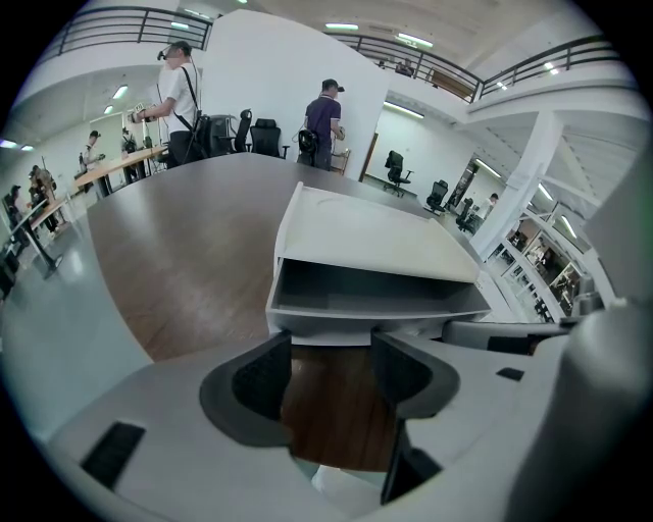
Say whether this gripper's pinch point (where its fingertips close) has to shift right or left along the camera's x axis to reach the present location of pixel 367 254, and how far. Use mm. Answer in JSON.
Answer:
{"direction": "right", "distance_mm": 25}

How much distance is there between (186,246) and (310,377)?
226 mm

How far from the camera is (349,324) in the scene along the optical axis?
0.113 metres

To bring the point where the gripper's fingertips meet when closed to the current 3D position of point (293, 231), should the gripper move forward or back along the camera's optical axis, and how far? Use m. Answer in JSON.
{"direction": "forward", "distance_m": 0.024}

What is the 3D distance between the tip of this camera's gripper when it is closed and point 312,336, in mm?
28

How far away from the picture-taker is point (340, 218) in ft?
0.531

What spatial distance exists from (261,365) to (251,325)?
6.6cm

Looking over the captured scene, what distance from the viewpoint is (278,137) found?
2077 mm

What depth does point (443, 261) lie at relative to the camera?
15.4cm

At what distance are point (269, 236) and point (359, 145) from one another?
2.573 meters

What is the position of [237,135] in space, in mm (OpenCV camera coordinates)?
(-1407, -1875, 1778)

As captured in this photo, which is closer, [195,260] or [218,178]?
[195,260]

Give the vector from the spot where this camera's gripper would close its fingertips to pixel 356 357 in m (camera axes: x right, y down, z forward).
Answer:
(0.018, 0.041, 0.017)

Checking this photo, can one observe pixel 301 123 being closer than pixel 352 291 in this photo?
No

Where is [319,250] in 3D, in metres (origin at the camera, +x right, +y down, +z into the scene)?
(-0.007, -0.005, 0.120)

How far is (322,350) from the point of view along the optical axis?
0.414ft

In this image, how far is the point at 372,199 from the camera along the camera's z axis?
0.506 meters

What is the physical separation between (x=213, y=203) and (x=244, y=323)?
0.886 feet

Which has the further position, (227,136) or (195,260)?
(227,136)

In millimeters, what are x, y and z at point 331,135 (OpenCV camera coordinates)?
(28, -1475, 1571)

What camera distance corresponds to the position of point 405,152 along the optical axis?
3526 mm

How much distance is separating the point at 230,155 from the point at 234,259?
77.3cm

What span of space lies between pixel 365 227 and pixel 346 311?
0.091 metres

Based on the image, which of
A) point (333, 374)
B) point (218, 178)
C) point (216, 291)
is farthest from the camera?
point (218, 178)

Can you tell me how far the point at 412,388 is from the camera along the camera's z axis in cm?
6.1

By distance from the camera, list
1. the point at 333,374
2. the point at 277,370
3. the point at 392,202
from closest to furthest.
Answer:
1. the point at 277,370
2. the point at 333,374
3. the point at 392,202

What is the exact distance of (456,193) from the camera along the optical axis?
3654 millimetres
